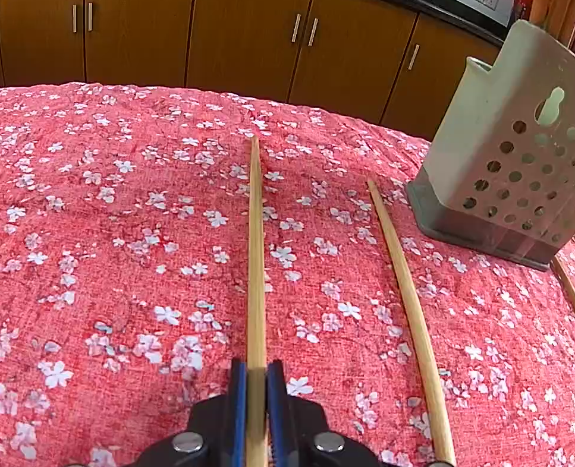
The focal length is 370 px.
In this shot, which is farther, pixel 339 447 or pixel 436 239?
pixel 436 239

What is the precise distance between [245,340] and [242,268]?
0.04 meters

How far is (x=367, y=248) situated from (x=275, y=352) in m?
0.08

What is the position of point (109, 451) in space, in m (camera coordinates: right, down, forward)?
(-0.055, 0.067, 0.089)

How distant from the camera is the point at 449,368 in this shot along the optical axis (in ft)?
0.48

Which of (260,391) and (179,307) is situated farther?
(179,307)

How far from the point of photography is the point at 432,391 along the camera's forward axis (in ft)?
0.43

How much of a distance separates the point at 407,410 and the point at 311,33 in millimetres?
1241

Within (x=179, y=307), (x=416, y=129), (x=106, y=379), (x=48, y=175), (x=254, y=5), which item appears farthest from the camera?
(x=416, y=129)

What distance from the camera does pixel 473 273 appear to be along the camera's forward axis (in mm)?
200

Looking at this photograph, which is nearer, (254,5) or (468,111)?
(468,111)

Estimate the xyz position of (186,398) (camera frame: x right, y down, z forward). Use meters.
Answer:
(-0.034, 0.055, 0.110)

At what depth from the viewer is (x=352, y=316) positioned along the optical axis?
15.4cm

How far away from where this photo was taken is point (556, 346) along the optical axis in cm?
17.5

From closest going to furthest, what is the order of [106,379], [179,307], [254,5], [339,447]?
[339,447] → [106,379] → [179,307] → [254,5]

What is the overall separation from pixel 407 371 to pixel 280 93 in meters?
1.26

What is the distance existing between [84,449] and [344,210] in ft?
0.57

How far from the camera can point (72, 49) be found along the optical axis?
3.323ft

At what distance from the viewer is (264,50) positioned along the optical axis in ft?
3.76

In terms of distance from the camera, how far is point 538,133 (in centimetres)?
15.8

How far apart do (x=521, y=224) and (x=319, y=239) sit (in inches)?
5.48

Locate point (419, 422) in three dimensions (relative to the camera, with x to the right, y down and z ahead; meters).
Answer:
(0.054, 0.072, 0.122)

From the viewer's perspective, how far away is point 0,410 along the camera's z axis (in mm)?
84
